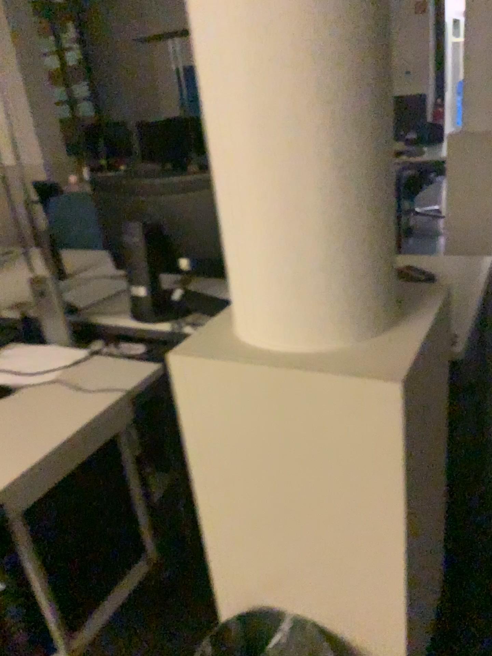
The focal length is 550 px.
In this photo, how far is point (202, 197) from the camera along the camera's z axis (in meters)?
1.72

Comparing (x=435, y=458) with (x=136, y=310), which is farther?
(x=136, y=310)

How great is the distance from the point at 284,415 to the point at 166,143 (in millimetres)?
4314

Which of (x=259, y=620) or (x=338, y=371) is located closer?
(x=338, y=371)

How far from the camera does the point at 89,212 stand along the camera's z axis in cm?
286

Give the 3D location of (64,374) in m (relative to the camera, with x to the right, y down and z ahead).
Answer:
(-0.53, 0.16, 1.62)

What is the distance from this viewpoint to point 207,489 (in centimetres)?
122

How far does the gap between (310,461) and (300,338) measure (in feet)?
0.78

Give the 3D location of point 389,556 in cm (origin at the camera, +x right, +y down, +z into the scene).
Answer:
(28, 45, 106)

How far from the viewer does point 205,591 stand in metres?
1.72

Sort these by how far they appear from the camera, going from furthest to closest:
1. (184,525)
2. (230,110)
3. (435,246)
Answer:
(435,246) → (184,525) → (230,110)

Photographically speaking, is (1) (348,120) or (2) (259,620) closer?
(1) (348,120)

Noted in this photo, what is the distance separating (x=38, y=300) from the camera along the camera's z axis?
2.28 metres

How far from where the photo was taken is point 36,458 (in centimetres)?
124

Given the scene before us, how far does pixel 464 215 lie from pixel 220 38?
3.26 metres

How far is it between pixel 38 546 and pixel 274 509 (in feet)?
1.96

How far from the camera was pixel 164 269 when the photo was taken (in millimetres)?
1941

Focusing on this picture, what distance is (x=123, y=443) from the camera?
5.08 feet

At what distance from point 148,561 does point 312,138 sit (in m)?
1.32

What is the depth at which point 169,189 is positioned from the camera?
5.82 feet

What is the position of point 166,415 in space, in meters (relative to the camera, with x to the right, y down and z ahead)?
(-0.29, 0.35, 2.05)

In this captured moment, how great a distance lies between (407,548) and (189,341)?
60 centimetres

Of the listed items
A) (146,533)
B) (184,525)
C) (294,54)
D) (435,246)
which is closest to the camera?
(294,54)
